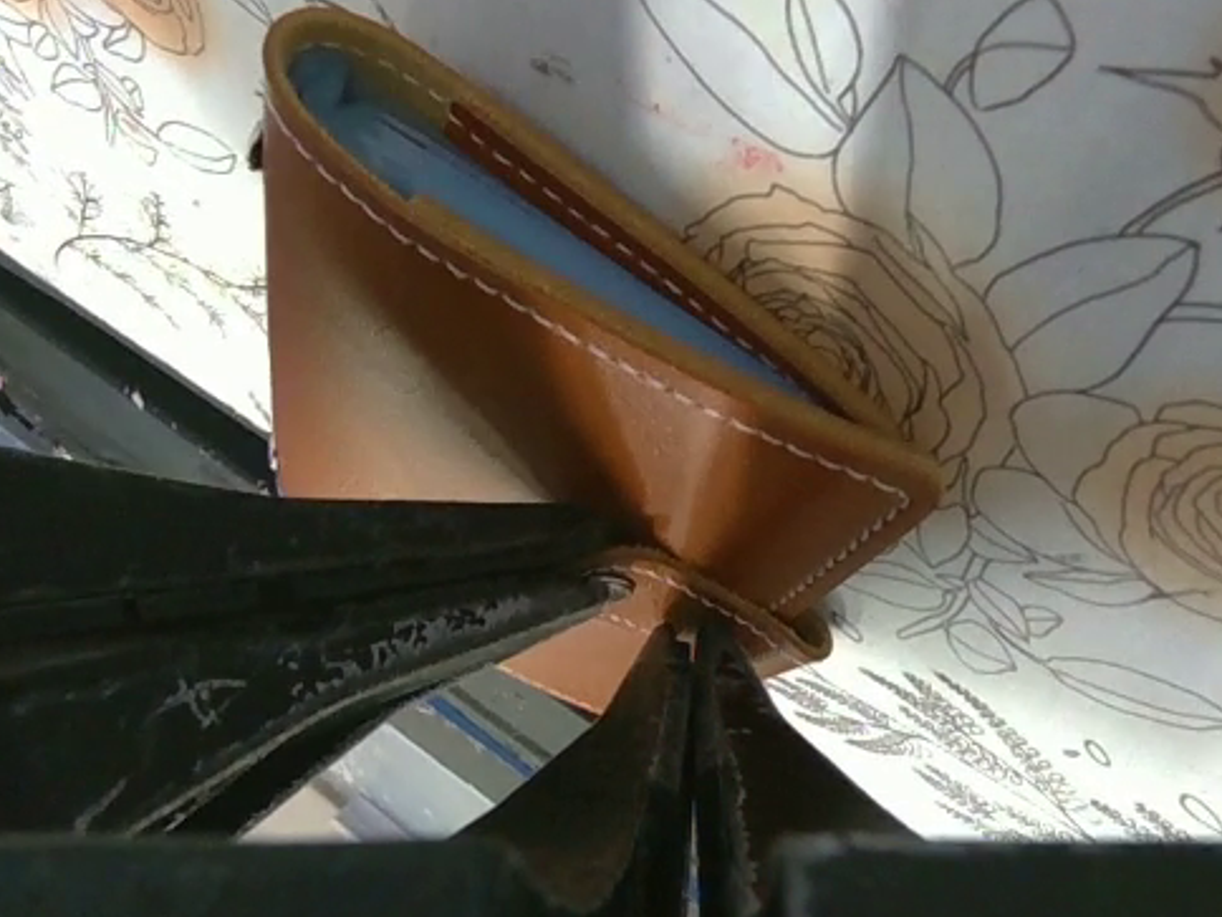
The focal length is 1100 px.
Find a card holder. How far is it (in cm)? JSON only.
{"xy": [488, 382], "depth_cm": 11.7}
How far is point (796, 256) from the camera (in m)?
0.103
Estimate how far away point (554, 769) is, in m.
0.095
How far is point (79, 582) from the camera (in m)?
0.085
